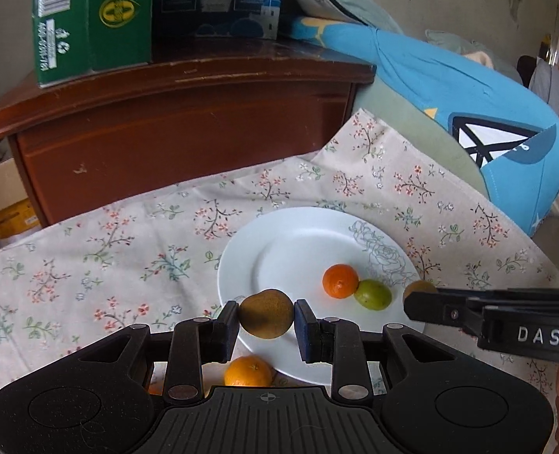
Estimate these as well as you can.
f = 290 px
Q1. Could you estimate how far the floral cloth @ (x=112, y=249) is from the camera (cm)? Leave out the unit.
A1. 27.3

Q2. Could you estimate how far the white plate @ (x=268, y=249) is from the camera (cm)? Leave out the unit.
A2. 29.6

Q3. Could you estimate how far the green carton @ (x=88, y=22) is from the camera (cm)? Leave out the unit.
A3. 16.2

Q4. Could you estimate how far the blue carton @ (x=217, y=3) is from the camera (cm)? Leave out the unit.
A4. 39.4

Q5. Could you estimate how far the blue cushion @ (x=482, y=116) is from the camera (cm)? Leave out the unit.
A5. 26.0

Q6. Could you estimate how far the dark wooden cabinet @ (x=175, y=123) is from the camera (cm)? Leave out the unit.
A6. 28.9

